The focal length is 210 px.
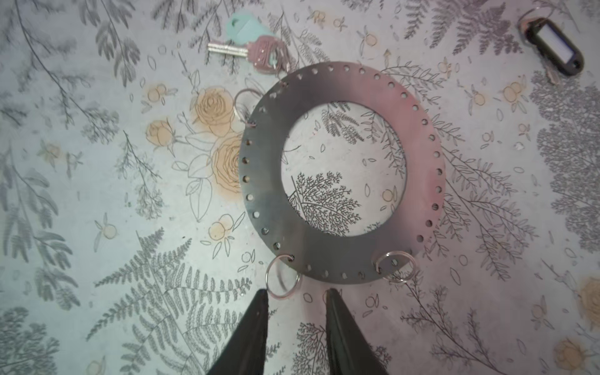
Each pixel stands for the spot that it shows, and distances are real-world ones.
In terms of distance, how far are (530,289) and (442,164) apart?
0.094 metres

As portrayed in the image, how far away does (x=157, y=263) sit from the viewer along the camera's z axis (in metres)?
0.131

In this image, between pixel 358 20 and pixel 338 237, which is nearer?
pixel 338 237

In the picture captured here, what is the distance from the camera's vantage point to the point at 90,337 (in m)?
0.124

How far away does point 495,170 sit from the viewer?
0.146m

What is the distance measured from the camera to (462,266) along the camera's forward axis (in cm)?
13.7

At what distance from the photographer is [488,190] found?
144 millimetres

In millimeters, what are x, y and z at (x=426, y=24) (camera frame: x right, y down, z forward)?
(98, -112, 158)

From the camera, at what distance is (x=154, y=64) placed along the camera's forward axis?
14.7 cm

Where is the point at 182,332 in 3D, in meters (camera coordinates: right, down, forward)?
(-0.068, 0.085, 0.126)

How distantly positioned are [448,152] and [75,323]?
0.258 m

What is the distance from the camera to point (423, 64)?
0.506ft

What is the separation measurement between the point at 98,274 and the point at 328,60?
199 mm

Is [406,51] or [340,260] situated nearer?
[340,260]

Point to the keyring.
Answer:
(261,169)

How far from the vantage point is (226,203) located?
5.39 inches

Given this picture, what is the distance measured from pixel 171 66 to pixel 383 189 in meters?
0.167
